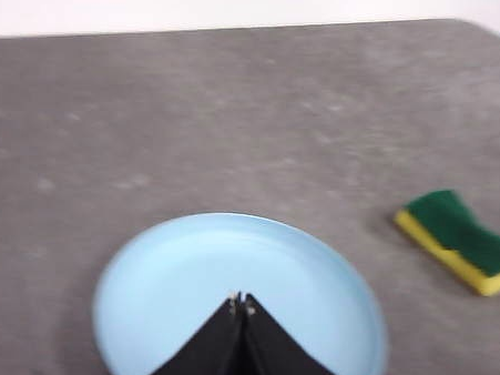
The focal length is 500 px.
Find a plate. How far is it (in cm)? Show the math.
Location: (160, 289)
Endpoints: (94, 299), (378, 307)
Size in the image = sqrt((378 - 94)**2 + (307 - 299)**2) = 284 px
Actual size ~ 20.8 cm
Distance = focal length * actual size / size in the image = 500 * 20.8 / 284 = 36.6 cm
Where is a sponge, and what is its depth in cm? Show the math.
Location: (490, 261)
Endpoints: (447, 266), (478, 222)
Size in the image = sqrt((478 - 447)**2 + (266 - 222)**2) = 54 px
Actual size ~ 4.6 cm
Distance = focal length * actual size / size in the image = 500 * 4.6 / 54 = 42.6 cm
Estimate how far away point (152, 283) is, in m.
0.387
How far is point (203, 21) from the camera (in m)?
0.816
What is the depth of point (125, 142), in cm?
54.5
